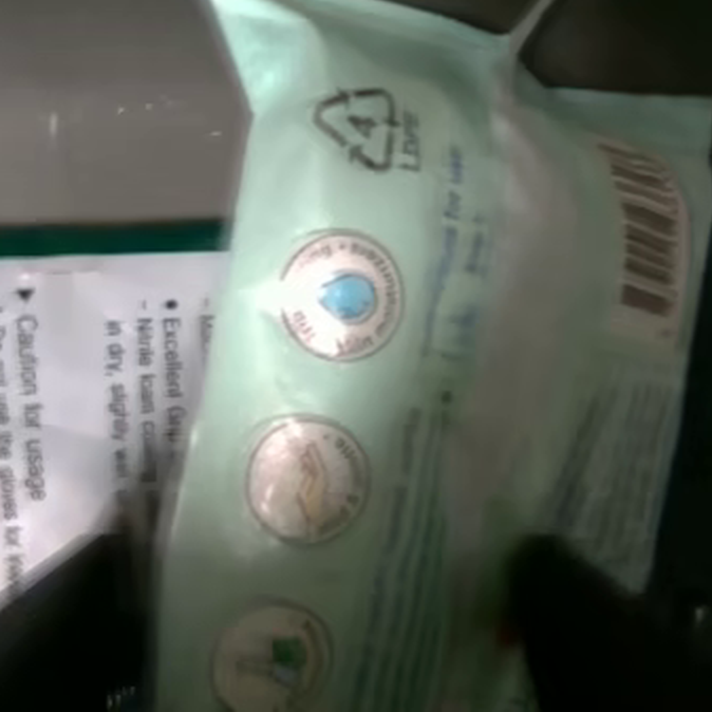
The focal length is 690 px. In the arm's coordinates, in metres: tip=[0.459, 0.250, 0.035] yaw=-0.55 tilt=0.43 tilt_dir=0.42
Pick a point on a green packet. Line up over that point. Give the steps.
Green packet: pixel (440, 417)
Spot straight below the gripper: (304, 574)
Error right in the picture ≈ 0.011 m
Error up in the picture ≈ 0.026 m
Picture right, in the arm's axes = (cos(yaw), sin(yaw)) = (cos(-0.55), sin(-0.55)) = (0.853, -0.523)
Picture up, in the arm's axes = (-sin(yaw), cos(yaw)) = (0.523, 0.853)
Move = error right · picture right + error up · picture up = 0.011 · (0.853, -0.523) + 0.026 · (0.523, 0.853) = (0.023, 0.016) m
Target = tip + move = (0.459, 0.250) + (0.023, 0.016) = (0.482, 0.266) m
Distance to move = √(0.023² + 0.016²) = 0.028 m
Lined up before moving (within 0.02 m)? 0.028 ≥ 0.02, so no
